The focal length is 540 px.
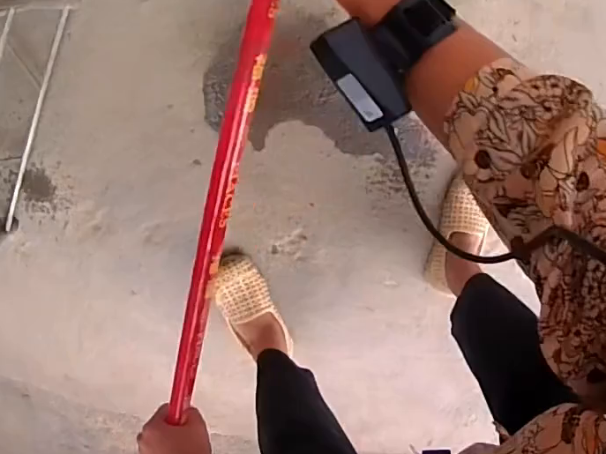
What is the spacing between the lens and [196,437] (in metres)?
0.532

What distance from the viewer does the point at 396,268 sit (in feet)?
3.303

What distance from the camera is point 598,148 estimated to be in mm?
252

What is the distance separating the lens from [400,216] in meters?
0.965

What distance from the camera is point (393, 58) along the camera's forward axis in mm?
329

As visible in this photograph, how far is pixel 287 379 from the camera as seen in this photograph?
0.784m

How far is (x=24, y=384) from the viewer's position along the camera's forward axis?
111.1 cm

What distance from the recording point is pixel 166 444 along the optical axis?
0.526m

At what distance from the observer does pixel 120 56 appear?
0.803 metres
